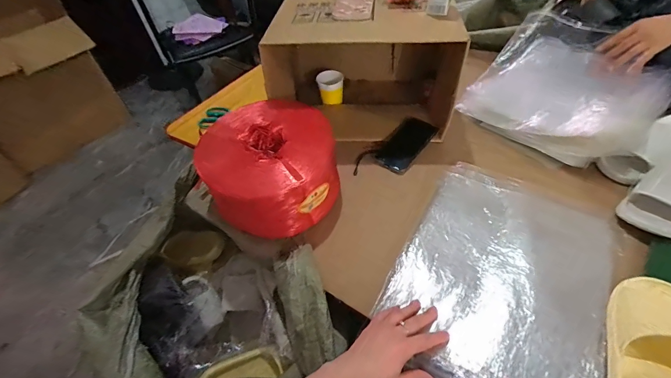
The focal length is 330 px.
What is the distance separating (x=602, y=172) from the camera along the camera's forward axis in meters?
0.685

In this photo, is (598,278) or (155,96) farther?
(155,96)

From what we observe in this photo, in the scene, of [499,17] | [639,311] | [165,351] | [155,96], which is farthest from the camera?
[155,96]

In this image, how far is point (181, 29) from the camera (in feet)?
5.899

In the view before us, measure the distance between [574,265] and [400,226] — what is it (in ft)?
0.986

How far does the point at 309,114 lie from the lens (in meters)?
0.667

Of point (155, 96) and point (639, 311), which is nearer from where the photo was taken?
point (639, 311)

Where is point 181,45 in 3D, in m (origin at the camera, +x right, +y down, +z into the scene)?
(-0.853, -0.797, 1.863)

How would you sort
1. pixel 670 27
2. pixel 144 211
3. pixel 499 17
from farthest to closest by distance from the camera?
pixel 144 211, pixel 499 17, pixel 670 27

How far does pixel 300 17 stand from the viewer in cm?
73.1

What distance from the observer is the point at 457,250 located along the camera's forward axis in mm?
575

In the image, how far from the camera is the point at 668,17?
697 millimetres

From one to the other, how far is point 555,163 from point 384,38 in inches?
18.08

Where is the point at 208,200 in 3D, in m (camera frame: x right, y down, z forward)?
(-0.270, 0.025, 0.713)

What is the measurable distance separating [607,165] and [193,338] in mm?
924

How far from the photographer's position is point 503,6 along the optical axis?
4.349ft

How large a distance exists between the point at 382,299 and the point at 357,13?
0.587m

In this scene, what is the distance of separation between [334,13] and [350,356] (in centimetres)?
67.4

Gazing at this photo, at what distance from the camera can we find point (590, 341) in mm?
449

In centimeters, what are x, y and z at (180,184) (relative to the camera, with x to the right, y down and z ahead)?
(-34.9, -1.1, 75.8)

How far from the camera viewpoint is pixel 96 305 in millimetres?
689

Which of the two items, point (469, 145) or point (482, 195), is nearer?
point (482, 195)

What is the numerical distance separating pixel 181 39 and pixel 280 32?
4.843ft
